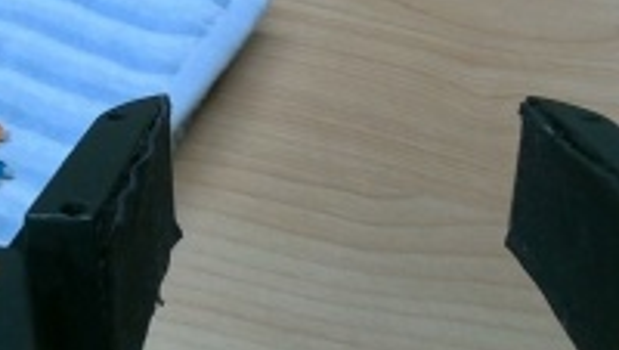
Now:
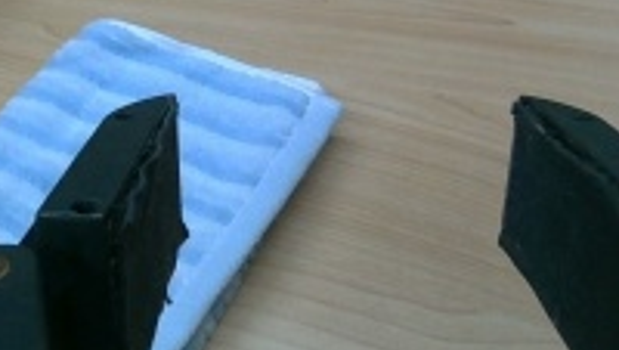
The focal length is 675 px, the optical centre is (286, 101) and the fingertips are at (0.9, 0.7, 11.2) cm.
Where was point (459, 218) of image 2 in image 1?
[391, 106]
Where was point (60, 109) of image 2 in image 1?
out of view
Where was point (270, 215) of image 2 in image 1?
[192, 106]
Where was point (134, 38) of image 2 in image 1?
out of view
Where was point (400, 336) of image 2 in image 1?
[329, 223]
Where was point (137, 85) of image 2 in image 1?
out of view
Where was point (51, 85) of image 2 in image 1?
out of view
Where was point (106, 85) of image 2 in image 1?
out of view
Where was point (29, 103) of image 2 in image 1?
out of view
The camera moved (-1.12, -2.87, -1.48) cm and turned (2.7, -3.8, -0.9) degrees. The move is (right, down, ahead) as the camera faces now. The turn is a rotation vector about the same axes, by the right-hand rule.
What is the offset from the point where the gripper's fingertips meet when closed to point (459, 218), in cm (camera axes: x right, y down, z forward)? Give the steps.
Match in image 1: (391, 106)
Lens distortion: small
With the camera's turn undone = (391, 106) rotated by (-2.7, 3.8, 0.9) degrees = (437, 140)
Shift in y = 140 - 218 = -78 px
Pixels from centre = 140 - 101 = 39 px
Depth = (focal length * move down - pixels from centre * move ahead) / shift = (675 * (-2.87) - 39 * (-1.48)) / (-78) = (-1937.25 - (-57.72)) / (-78) = -1879.53 / (-78) = 24.1 cm
Right of the camera = (x - centre x) * depth / focal length = (459 - 286) * 24.1 / 675 = 6.2 cm
Down from the camera = (y - centre y) * depth / focal length = (218 - 101) * 24.1 / 675 = 4.2 cm
Offset = (right, down, depth) - fingertips = (6.2, 4.2, 24.1) - (0.9, 0.7, 11.2) = (5.3, 3.5, 12.9) cm
Is that point where the fingertips would close? no
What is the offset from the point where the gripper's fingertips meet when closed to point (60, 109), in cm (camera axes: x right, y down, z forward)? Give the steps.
Match in image 1: out of view, so can't triangulate
Depth by eye ~ 28.0 cm
Right of the camera = (x - centre x) * depth / focal length = (60 - 286) * 28.0 / 675 = -9.4 cm
Down from the camera = (y - centre y) * depth / focal length = (109 - 101) * 28.0 / 675 = 0.3 cm
Offset = (right, down, depth) - fingertips = (-9.4, 0.3, 28.0) - (0.9, 0.7, 11.2) = (-10.3, -0.4, 16.8) cm
Is that point where the fingertips would close? no
